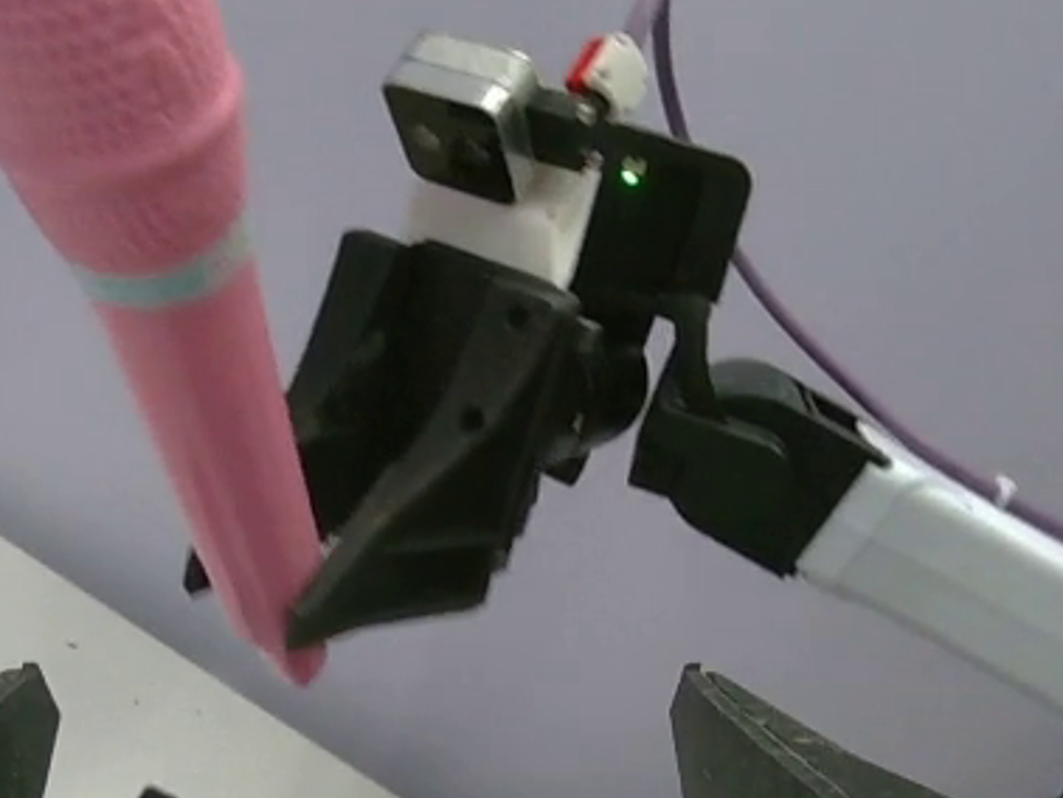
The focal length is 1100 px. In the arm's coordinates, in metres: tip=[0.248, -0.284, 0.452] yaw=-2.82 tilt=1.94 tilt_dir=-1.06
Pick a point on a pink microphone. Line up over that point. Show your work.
Pink microphone: pixel (102, 71)
Where the gripper would land: below the picture
Error right in the picture: about -0.072 m
Error up in the picture: about 0.069 m
Picture right, in the arm's axes = (cos(yaw), sin(yaw)) = (cos(-2.82), sin(-2.82)) = (-0.949, -0.316)
Picture up, in the arm's axes = (-sin(yaw), cos(yaw)) = (0.316, -0.949)
Move = error right * picture right + error up * picture up = -0.072 * (-0.949, -0.316) + 0.069 * (0.316, -0.949) = (0.090, -0.043) m
Goal = tip + move = (0.248, -0.284) + (0.090, -0.043) = (0.338, -0.327) m
Distance to move = sqrt(0.090^2 + (-0.043)^2) = 0.100 m
Lined up already (within 0.02 m)? 0.100 >= 0.02, so no
